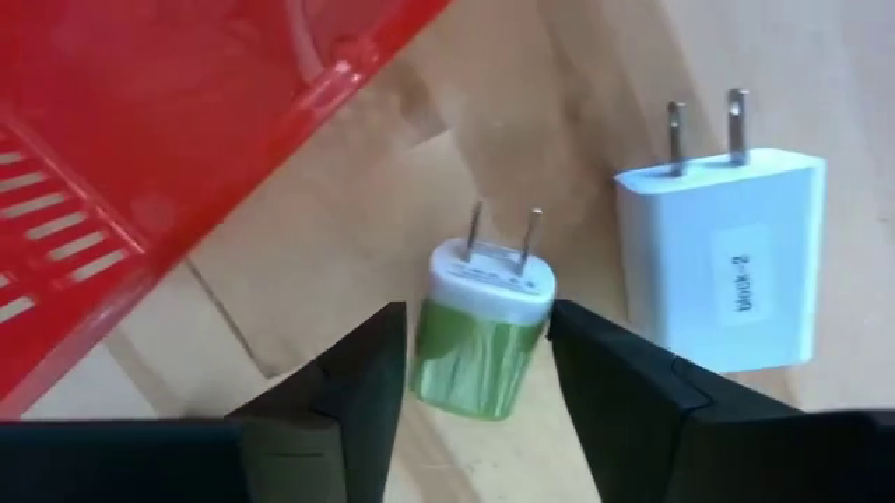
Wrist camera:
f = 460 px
Input: Relative to the white plug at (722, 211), does the gripper go away from or toward it when sliding slightly right in the camera's view?
A. away from B. toward
Output: B
Input: As the camera sees it, are both 'the gripper isn't right of the white plug' and 'the white plug isn't left of the gripper' true?
A. yes B. no
Output: A
